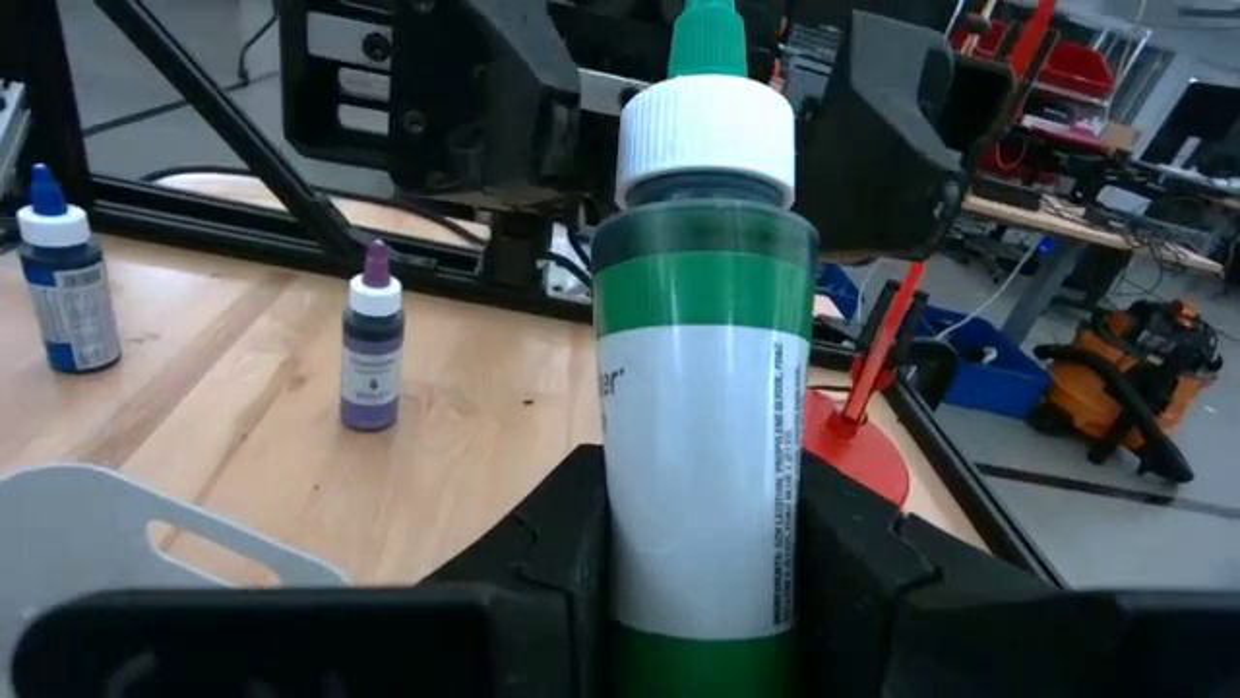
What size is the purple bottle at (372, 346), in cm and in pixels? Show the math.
Actual size ≈ 11.6 cm
Endpoints: (369, 431), (376, 241)
Size in pixels = √((376 − 369)² + (431 − 241)²) = 190 px
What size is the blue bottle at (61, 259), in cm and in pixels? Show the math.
Actual size ≈ 11.7 cm
Endpoints: (38, 165), (90, 372)
Size in pixels = √((90 − 38)² + (372 − 165)²) = 213 px
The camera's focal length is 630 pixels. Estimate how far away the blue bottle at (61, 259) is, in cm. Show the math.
Distance = focal length × actual size / size in pixels = 630 × 11.7 / 213 = 34.6 cm
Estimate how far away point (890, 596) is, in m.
0.06
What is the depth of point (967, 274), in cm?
386.1
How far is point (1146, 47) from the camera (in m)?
4.35
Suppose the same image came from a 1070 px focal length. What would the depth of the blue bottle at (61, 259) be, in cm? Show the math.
Distance = focal length × actual size / size in pixels = 1070 × 11.7 / 213 = 58.8 cm
